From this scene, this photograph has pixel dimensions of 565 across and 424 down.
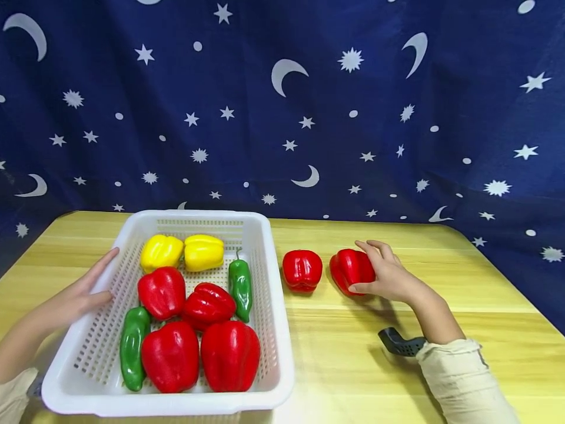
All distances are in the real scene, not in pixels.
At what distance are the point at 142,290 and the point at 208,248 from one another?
139mm

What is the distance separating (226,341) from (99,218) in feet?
1.63

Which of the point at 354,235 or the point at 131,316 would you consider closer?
the point at 131,316

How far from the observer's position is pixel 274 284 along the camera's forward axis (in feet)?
1.32

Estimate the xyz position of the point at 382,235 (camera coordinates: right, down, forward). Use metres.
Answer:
(0.240, 0.063, 0.697)

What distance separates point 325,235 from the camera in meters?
0.68

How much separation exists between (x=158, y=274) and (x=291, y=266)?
0.23 meters

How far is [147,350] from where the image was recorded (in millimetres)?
327

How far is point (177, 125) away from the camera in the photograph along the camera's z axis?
0.49m

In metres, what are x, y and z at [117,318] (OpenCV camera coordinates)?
(-0.244, 0.176, 0.372)

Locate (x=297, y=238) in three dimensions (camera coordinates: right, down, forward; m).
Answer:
(0.034, 0.071, 0.667)

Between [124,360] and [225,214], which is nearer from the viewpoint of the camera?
[124,360]

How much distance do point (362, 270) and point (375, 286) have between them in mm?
66

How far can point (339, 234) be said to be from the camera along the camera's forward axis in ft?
2.26

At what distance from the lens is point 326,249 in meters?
0.63

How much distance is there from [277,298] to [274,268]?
5.8 centimetres

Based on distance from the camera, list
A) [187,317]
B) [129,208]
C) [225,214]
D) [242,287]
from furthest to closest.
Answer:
[129,208] > [225,214] > [242,287] > [187,317]

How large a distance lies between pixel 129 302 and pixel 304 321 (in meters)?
0.29

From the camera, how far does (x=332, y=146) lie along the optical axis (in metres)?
0.55

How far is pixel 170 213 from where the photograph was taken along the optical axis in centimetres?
50.9

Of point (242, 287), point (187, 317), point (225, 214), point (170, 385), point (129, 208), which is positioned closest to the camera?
point (170, 385)

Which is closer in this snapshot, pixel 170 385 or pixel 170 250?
pixel 170 385

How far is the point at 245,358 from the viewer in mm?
339
